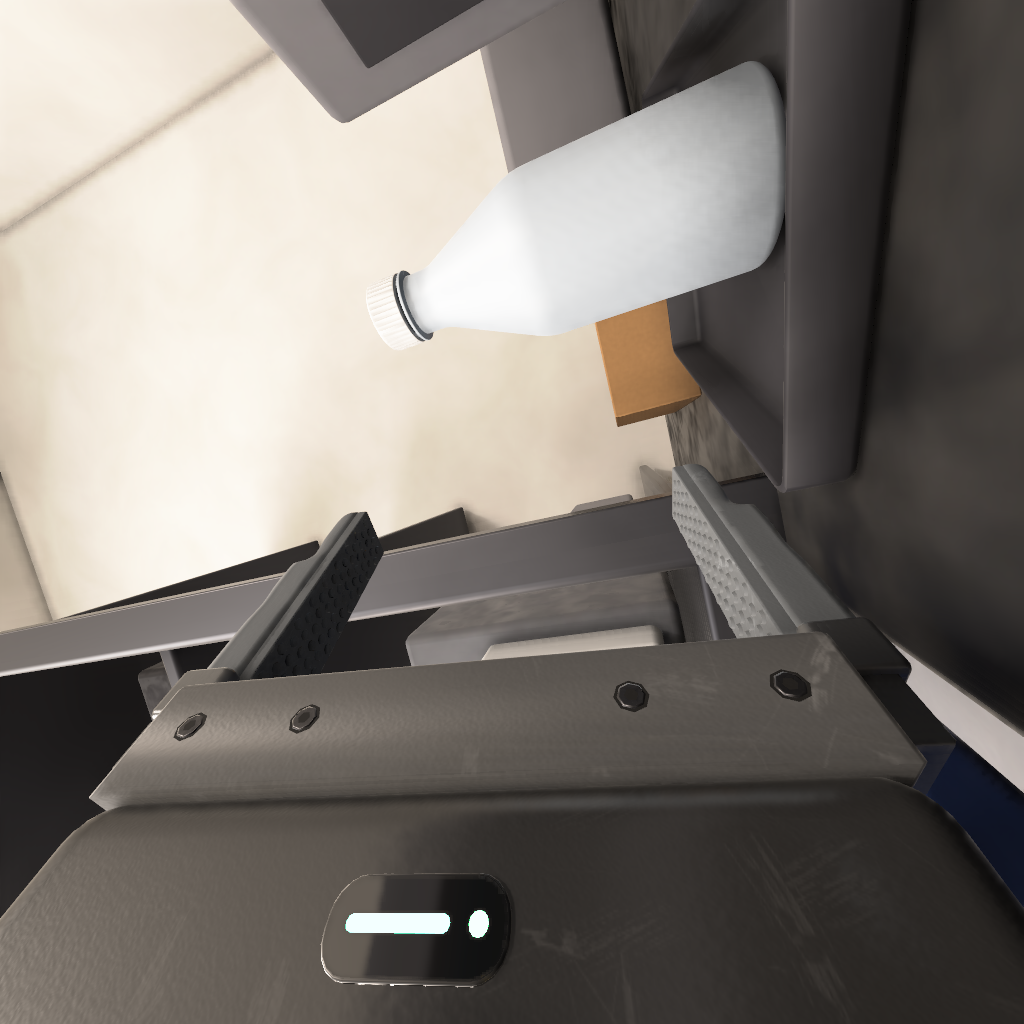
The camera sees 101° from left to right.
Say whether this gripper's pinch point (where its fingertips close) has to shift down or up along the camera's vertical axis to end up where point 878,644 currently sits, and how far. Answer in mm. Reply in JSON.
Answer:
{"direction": "down", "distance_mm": 22}

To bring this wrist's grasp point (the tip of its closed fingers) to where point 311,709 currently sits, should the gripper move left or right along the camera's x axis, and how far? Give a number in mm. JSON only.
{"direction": "left", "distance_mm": 34}

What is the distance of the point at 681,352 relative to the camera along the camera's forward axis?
325 millimetres

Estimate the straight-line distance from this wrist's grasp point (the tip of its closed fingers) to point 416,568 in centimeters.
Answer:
17.8

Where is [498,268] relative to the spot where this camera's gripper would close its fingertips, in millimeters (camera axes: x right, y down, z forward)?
(-7, -103, 21)

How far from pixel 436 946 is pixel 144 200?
6.363 feet

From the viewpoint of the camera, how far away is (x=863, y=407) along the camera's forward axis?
0.140 metres

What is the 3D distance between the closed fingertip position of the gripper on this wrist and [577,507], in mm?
823

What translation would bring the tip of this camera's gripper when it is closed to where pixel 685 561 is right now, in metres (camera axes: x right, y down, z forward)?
(0.108, 0.031, 0.108)

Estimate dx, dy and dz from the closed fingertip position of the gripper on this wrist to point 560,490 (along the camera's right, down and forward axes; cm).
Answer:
(12.5, -5.6, 93.1)

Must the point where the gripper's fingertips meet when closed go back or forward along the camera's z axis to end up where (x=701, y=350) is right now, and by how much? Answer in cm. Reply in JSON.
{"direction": "forward", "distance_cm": 15.9}

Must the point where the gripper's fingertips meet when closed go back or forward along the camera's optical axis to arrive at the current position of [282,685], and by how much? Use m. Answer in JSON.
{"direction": "back", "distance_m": 0.082}

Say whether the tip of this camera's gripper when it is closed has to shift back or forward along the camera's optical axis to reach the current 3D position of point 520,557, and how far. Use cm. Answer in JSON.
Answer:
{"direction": "forward", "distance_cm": 13.5}

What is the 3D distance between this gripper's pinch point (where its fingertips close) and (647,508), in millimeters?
137

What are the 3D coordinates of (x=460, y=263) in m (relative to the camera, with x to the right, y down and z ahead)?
(-0.023, -0.110, 0.185)

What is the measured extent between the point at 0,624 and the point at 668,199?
2.462 m

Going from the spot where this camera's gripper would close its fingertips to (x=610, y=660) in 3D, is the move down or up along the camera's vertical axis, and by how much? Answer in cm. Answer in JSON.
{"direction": "down", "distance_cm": 2.3}

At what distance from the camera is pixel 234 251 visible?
122.3 centimetres

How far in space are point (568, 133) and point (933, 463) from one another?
1.430 feet

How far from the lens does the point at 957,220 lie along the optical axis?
92 mm
